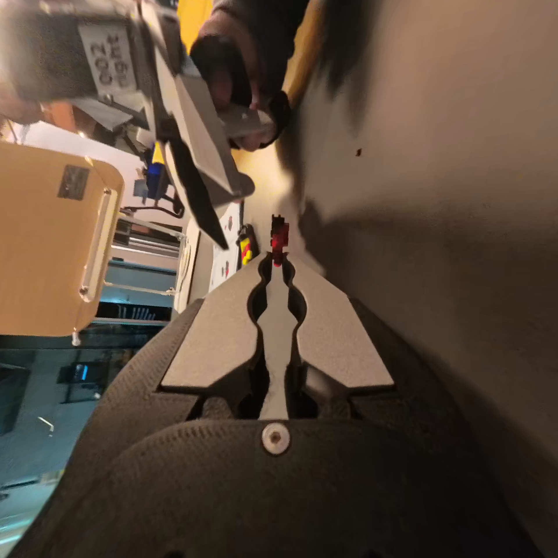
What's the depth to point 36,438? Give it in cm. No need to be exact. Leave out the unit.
420
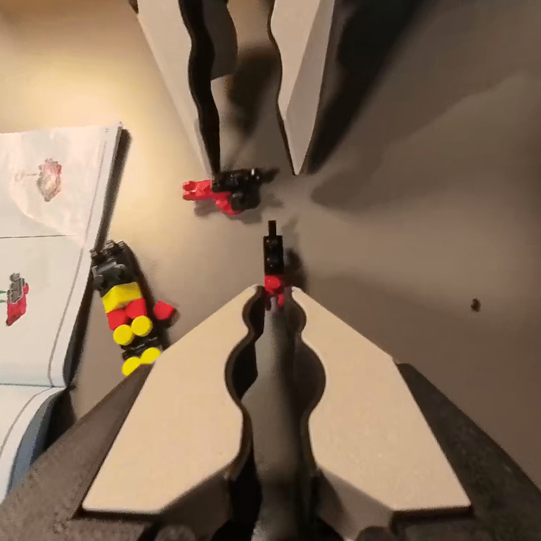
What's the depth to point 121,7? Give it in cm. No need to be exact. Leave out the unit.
26
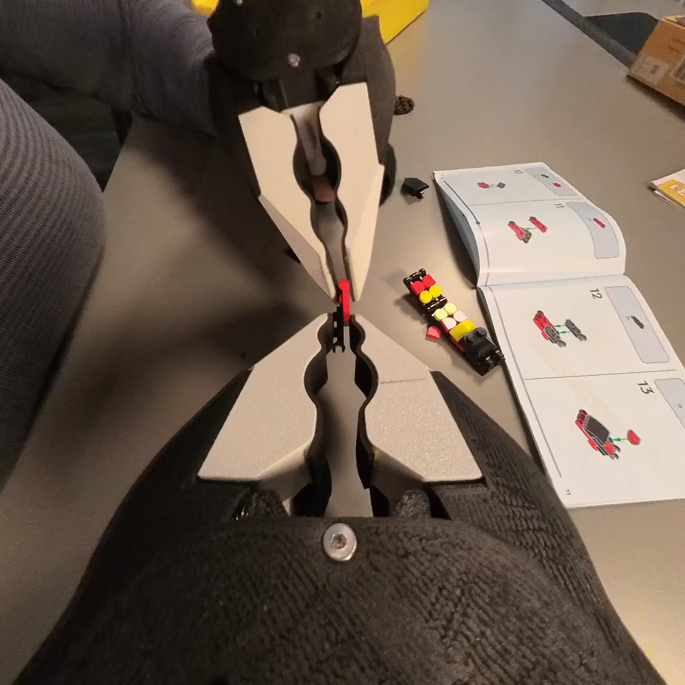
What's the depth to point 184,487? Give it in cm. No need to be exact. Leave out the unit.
6
